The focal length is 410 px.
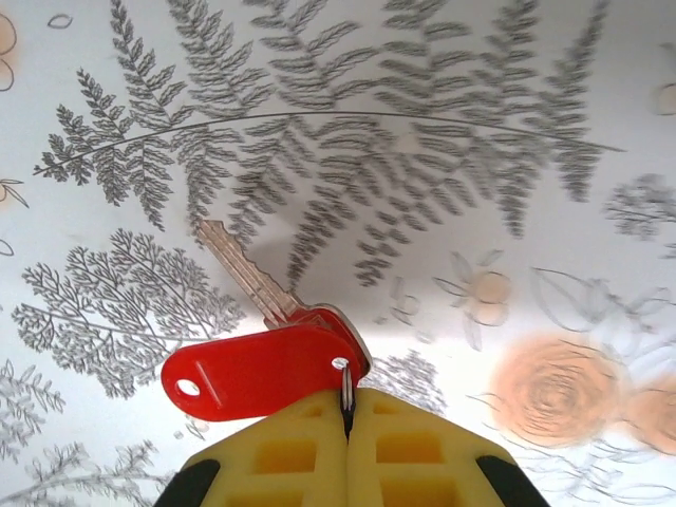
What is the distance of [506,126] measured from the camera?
109 mm

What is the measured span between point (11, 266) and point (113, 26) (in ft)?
0.265

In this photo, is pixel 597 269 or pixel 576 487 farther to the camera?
pixel 576 487

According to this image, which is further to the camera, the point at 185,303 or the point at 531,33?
the point at 185,303

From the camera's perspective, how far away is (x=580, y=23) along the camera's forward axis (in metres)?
0.102

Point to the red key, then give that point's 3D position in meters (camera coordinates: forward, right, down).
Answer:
(259, 372), at (0.110, -0.022, 0.032)

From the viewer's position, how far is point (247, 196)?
11.9 cm

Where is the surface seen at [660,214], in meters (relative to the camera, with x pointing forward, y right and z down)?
(0.113, 0.089, -0.011)

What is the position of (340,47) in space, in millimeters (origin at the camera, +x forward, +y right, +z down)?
(107, 0, -54)

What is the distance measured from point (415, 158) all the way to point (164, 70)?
0.237 ft

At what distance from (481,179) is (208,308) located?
90 mm

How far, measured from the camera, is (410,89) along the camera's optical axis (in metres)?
0.108

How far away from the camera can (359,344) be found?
126mm

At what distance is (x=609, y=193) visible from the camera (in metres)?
0.113

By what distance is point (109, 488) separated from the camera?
152 millimetres

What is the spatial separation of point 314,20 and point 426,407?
0.119 meters

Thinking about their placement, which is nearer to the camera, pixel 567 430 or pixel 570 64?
pixel 570 64

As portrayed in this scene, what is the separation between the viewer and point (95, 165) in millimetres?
119
